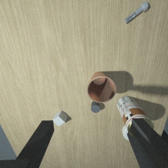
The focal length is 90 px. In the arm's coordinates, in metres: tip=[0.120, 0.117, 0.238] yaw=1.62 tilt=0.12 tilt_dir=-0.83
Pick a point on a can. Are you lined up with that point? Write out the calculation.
Can: pixel (131, 112)
Where the gripper would land: (92, 77)
Gap right in the image ≈ 0.108 m
Gap up in the image ≈ -0.076 m
Image right, in the arm's axes = (cos(yaw), sin(yaw)) = (cos(1.62), sin(1.62)) = (-0.049, 0.999)
Image up, in the arm's axes = (-sin(yaw), cos(yaw)) = (-0.999, -0.049)
Move = gap right × image right + gap up × image up = 0.108 × (-0.049, 0.999) + (-0.076) × (-0.999, -0.049) = (0.071, 0.112) m
New position = tip + move = (0.120, 0.117) + (0.071, 0.112) = (0.191, 0.229) m
Length of the move = √(0.071² + 0.112²) = 0.133 m
Lined up (within 0.02 m)? 0.133 ≥ 0.02, so no
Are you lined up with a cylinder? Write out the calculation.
Cylinder: pixel (95, 107)
Where the gripper would land: (92, 77)
Gap right in the image ≈ 0.011 m
Gap up in the image ≈ -0.105 m
Image right, in the arm's axes = (cos(yaw), sin(yaw)) = (cos(1.62), sin(1.62)) = (-0.049, 0.999)
Image up, in the arm's axes = (-sin(yaw), cos(yaw)) = (-0.999, -0.049)
Move = gap right × image right + gap up × image up = 0.011 × (-0.049, 0.999) + (-0.105) × (-0.999, -0.049) = (0.104, 0.016) m
New position = tip + move = (0.120, 0.117) + (0.104, 0.016) = (0.224, 0.133) m
Length of the move = √(0.104² + 0.016²) = 0.105 m
Lined up (within 0.02 m)? 0.105 ≥ 0.02, so no
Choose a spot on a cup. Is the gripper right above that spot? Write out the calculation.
Cup: pixel (101, 88)
Where the gripper would land: (92, 77)
Gap right in the image ≈ 0.029 m
Gap up in the image ≈ -0.029 m
Image right, in the arm's axes = (cos(yaw), sin(yaw)) = (cos(1.62), sin(1.62)) = (-0.049, 0.999)
Image up, in the arm's axes = (-sin(yaw), cos(yaw)) = (-0.999, -0.049)
Move = gap right × image right + gap up × image up = 0.029 × (-0.049, 0.999) + (-0.029) × (-0.999, -0.049) = (0.028, 0.030) m
New position = tip + move = (0.120, 0.117) + (0.028, 0.030) = (0.148, 0.147) m
Length of the move = √(0.028² + 0.030²) = 0.041 m
Lined up (within 0.02 m)? 0.041 ≥ 0.02, so no
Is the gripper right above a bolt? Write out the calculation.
Bolt: pixel (136, 12)
Where the gripper would land: (92, 77)
Gap right in the image ≈ 0.111 m
Gap up in the image ≈ 0.181 m
Image right, in the arm's axes = (cos(yaw), sin(yaw)) = (cos(1.62), sin(1.62)) = (-0.049, 0.999)
Image up, in the arm's axes = (-sin(yaw), cos(yaw)) = (-0.999, -0.049)
Move = gap right × image right + gap up × image up = 0.111 × (-0.049, 0.999) + 0.181 × (-0.999, -0.049) = (-0.186, 0.102) m
New position = tip + move = (0.120, 0.117) + (-0.186, 0.102) = (-0.066, 0.219) m
Length of the move = √((-0.186)² + 0.102²) = 0.212 m
Lined up (within 0.02 m)? 0.212 ≥ 0.02, so no
